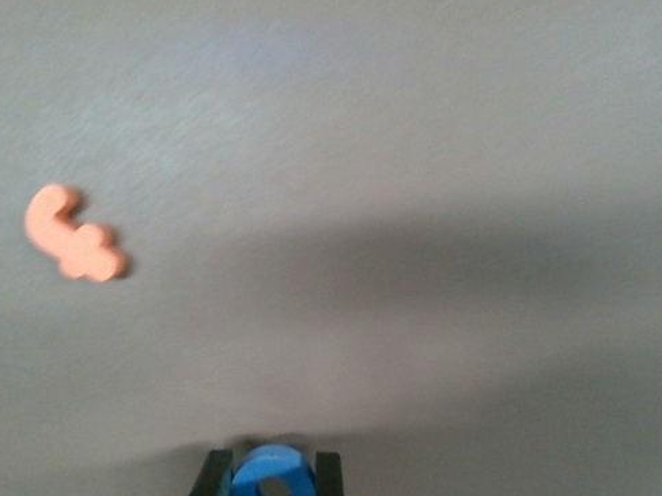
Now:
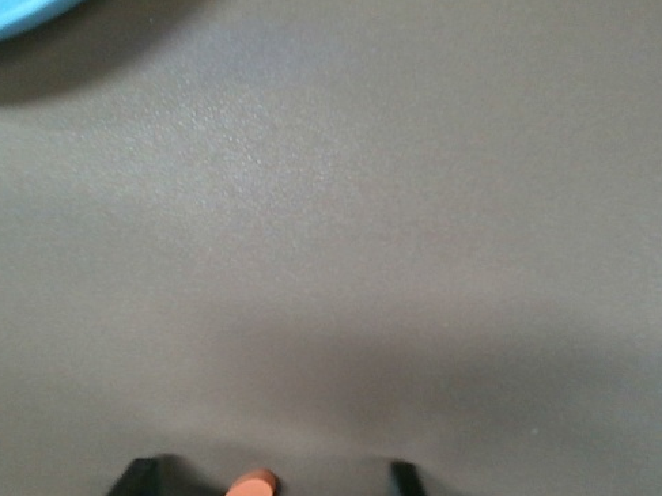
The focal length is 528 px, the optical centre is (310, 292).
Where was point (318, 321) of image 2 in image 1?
[37, 22]
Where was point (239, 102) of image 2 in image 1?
out of view
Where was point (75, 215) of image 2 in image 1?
out of view
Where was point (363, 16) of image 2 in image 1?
out of view
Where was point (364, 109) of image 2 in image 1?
out of view
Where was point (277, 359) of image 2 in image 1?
[21, 77]
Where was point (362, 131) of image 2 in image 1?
out of view
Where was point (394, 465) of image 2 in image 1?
on the gripper
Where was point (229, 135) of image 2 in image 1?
out of view
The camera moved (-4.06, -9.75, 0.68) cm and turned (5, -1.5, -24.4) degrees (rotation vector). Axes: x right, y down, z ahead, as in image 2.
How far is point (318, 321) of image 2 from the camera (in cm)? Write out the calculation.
Match in image 1: (37, 22)
Lens distortion: small
Corrected for the turn = (37, 22) rotated by (-5, 1.5, 24.4) degrees = (184, 0)
Disparity in y = 0 − 321 = -321 px
Pixels from centre = 0 − 292 = -292 px
Depth = (focal length × move down − pixels from centre × move ahead) / disparity = (528 × (-9.75) − (-292) × 0.68) / (-321) = (-5148 − (-198.56)) / (-321) = -4949.44 / (-321) = 15.4 cm
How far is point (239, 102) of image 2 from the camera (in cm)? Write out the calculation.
Match in image 1: out of view, so can't triangulate
Depth by eye ≈ 15.0 cm
